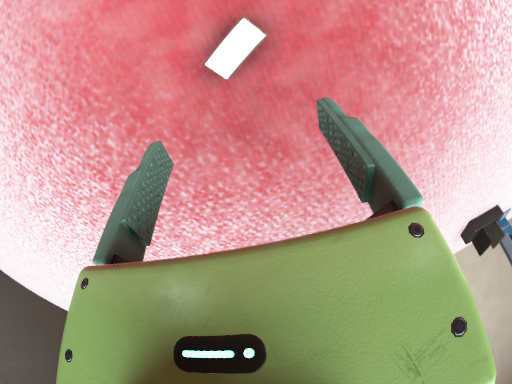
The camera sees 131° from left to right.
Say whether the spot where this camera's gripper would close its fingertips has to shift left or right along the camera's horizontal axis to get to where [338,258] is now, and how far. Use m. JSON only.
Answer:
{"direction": "right", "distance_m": 0.028}

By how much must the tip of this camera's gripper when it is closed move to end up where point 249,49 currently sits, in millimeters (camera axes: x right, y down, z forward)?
(5, -90, 33)

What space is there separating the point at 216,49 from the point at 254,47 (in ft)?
0.113

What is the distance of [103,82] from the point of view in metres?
0.201

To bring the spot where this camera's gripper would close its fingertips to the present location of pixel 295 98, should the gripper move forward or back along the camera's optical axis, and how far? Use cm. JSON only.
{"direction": "forward", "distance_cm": 10.4}

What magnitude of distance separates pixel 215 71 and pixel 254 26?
5.6 centimetres

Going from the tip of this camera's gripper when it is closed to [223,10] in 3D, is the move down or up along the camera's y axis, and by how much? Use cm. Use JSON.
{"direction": "up", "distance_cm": 14.1}

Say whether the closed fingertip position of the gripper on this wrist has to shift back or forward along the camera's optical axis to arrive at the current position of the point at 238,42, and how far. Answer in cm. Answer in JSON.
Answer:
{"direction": "forward", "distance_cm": 2.7}

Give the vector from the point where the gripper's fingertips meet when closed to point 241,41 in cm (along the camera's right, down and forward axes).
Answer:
(-0.2, -9.5, 2.7)

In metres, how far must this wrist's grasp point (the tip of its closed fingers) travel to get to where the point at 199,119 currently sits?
0.136

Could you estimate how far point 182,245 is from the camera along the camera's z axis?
440 millimetres

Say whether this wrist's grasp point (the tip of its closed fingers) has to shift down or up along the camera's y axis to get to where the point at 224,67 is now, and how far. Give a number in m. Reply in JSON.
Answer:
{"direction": "up", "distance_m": 0.077}

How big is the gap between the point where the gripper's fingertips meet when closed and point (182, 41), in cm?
14.2

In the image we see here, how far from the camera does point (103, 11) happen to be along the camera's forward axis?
142 millimetres

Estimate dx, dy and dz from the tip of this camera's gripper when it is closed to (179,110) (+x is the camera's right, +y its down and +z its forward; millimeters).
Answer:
(-80, -58, 102)

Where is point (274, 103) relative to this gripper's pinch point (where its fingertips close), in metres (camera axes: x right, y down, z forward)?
(0.033, -0.065, 0.107)

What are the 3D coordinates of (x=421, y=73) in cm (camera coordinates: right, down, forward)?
(22.4, -16.0, 21.3)

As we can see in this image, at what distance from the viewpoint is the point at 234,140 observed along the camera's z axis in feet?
0.918

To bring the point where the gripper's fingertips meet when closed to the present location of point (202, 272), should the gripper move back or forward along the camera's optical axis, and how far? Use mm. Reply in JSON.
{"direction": "back", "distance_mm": 92}

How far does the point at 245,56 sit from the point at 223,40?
1.00 inches
